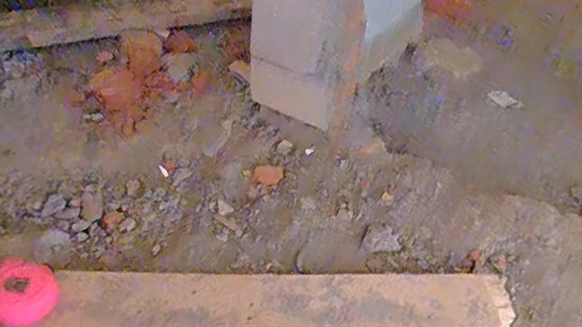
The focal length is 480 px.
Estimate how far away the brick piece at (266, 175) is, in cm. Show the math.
Edge pixels: (252, 175), (283, 175)
Physical span ≈ 5.9 cm
Apparent span = 283 − 252 = 31 px
Depth = focal length × physical span ÷ apparent span = 480 × 5.9 ÷ 31 = 91.4 cm
